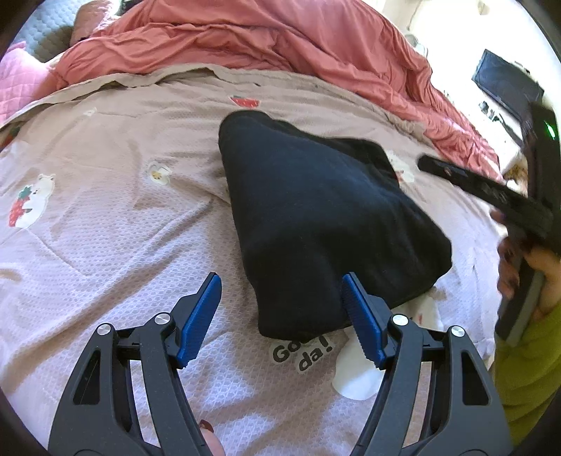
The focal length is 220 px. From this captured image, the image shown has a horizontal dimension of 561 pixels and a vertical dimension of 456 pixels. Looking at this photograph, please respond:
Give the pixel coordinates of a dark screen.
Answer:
[505,84]

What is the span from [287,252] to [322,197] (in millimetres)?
46

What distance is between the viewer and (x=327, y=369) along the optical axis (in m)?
0.126

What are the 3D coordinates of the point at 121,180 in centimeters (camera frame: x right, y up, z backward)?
(-17.1, 4.7, -18.3)

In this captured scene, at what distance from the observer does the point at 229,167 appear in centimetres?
17.6

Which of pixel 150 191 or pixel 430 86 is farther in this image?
pixel 430 86

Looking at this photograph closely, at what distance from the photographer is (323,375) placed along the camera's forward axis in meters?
0.122

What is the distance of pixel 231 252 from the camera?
0.560ft

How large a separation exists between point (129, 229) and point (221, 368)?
135 millimetres

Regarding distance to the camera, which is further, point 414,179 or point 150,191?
point 414,179

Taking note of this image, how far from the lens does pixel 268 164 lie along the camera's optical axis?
0.522 ft

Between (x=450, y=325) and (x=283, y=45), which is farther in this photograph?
(x=283, y=45)

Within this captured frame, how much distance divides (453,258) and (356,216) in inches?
9.09

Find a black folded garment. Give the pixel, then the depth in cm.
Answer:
(316,218), 13.0 cm

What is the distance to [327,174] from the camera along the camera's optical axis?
0.158 m

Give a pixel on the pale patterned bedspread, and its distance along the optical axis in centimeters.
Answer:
(105, 246), 13.8 centimeters

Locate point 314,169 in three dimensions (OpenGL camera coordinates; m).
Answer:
(0.026, 0.042, -0.160)

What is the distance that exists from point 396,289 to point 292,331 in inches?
3.25

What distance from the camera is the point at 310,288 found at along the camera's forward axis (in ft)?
0.384

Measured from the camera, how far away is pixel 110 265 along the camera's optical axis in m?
0.131
